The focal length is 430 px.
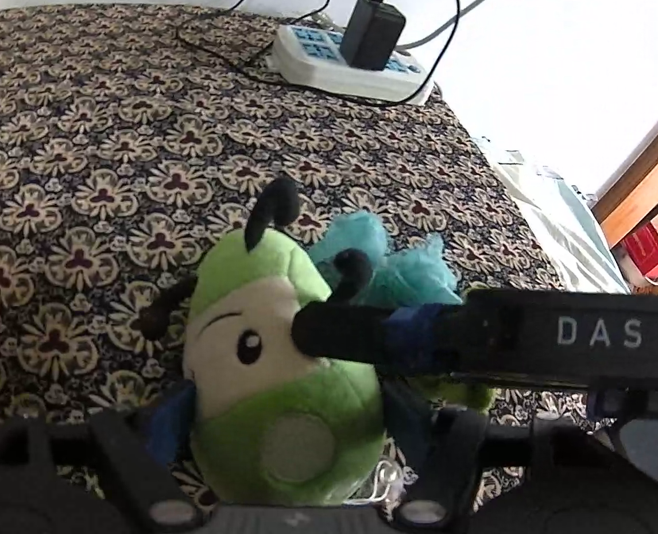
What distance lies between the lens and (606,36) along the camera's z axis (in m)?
0.662

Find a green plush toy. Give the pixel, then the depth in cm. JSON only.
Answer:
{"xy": [281, 362], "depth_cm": 12.9}

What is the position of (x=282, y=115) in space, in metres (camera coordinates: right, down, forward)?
(-0.039, -0.133, 0.357)

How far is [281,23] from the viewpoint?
1.633 ft

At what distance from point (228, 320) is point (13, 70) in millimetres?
356

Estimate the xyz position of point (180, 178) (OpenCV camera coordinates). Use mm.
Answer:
(-98, -60, 269)

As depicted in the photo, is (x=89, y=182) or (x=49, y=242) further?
(x=89, y=182)

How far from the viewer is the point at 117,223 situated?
233 millimetres

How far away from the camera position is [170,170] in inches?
10.63

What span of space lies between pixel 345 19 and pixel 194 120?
1.225ft

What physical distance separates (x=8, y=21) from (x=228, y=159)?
37.1 centimetres

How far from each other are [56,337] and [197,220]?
0.371 ft

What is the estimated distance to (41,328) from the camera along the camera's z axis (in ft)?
0.588

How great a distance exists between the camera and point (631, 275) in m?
1.557

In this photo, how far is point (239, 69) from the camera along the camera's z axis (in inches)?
15.02

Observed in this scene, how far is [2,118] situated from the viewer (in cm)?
24.9

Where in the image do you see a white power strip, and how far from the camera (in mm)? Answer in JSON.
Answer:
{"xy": [340, 66], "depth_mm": 387}

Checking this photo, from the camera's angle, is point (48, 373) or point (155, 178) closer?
point (48, 373)
